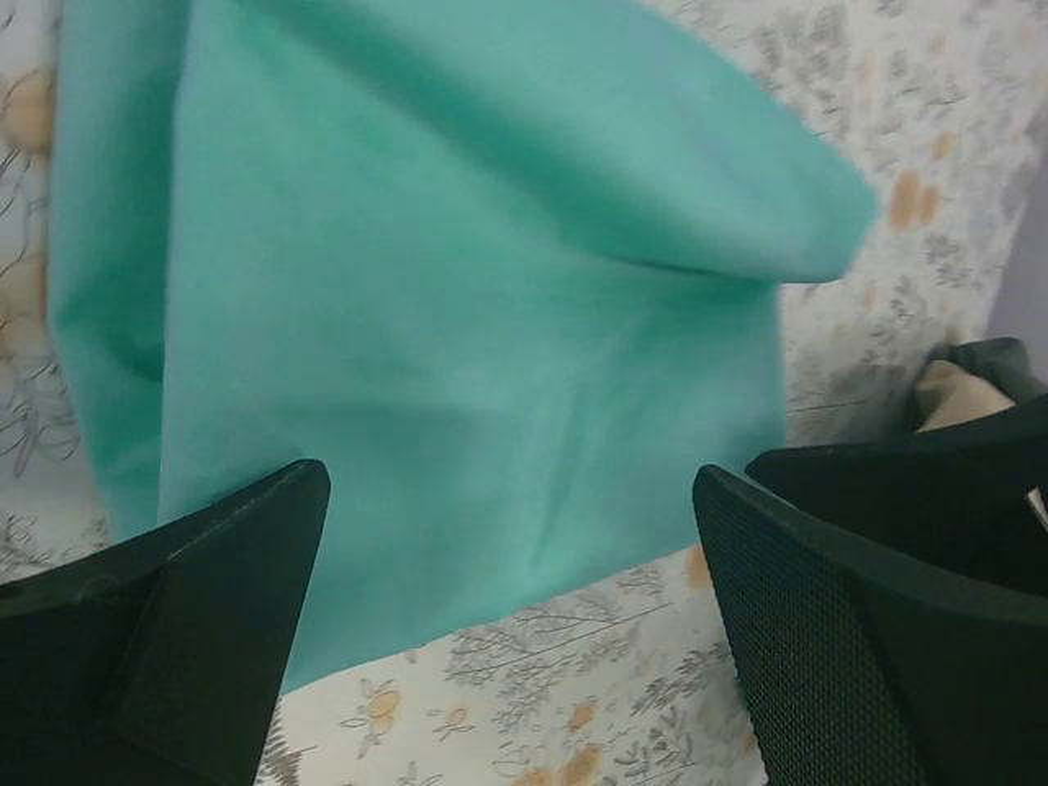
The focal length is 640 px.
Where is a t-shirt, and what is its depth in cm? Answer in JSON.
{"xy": [477, 311], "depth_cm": 19.1}
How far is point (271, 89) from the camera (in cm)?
14.8
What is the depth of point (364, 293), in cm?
16.8
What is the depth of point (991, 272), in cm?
55.7
